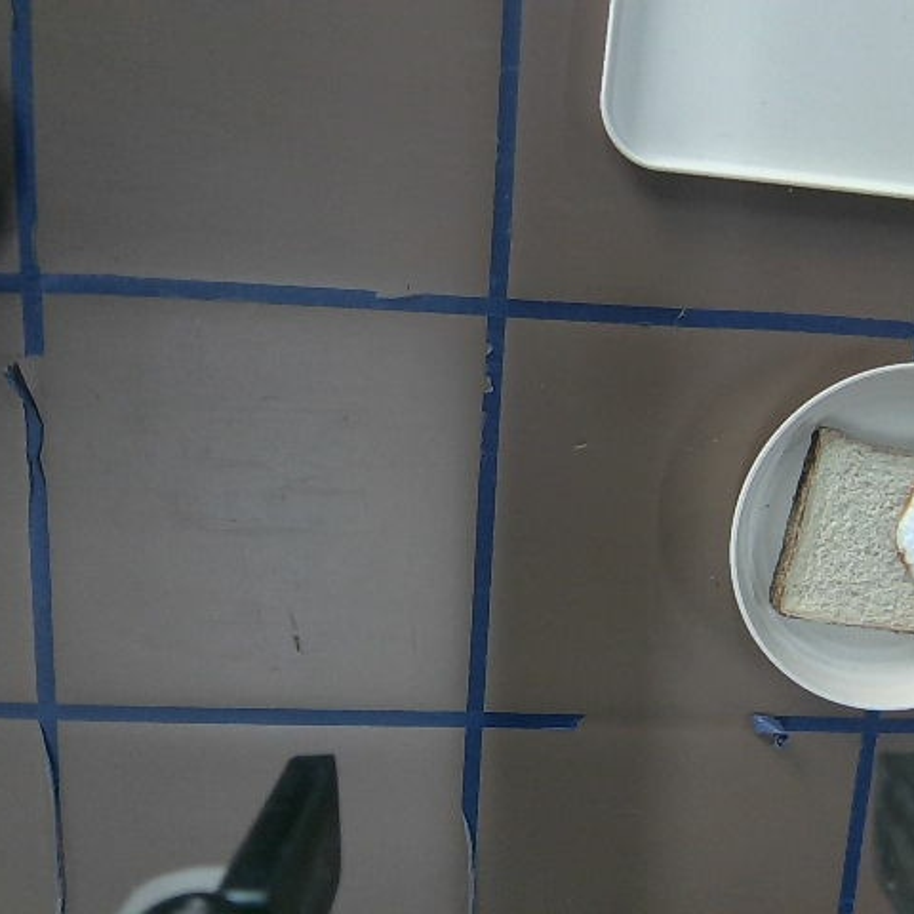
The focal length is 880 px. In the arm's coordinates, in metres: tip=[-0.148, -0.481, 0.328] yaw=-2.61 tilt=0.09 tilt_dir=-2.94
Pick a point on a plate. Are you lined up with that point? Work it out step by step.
Plate: at (907, 391)
Spot straight below the gripper: (508, 479)
Error right in the image ≈ 0.220 m
Error up in the image ≈ 0.045 m
Image right, in the arm's axes = (cos(yaw), sin(yaw)) = (cos(-2.61), sin(-2.61)) = (-0.862, -0.507)
Image up, in the arm's axes = (-sin(yaw), cos(yaw)) = (0.507, -0.862)
Move = error right · image right + error up · image up = 0.220 · (-0.862, -0.507) + 0.045 · (0.507, -0.862) = (-0.167, -0.150) m
Goal = tip + move = (-0.148, -0.481) + (-0.167, -0.150) = (-0.315, -0.631) m
Distance to move = √((-0.167)² + (-0.150)²) = 0.224 m
Lined up (within 0.02 m)? 0.224 ≥ 0.02, so no
